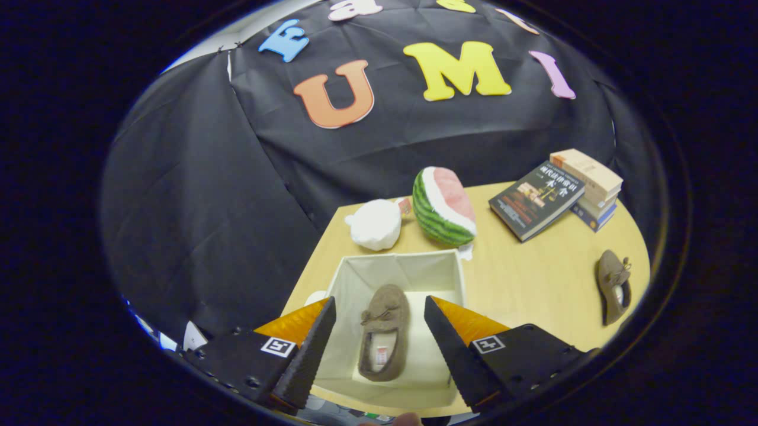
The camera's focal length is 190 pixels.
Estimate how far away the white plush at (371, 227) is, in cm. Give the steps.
Actual size ≈ 14.4 cm
Edge pixels: (351, 235), (401, 217)
Size in the image = sqrt((401 - 351)^2 + (235 - 217)^2) = 53 px
Distance from the camera = focal length * actual size / size in the image = 190 * 14.4 / 53 = 51.6 cm
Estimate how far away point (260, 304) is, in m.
0.708
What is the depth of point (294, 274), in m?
0.898
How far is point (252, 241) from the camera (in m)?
0.717
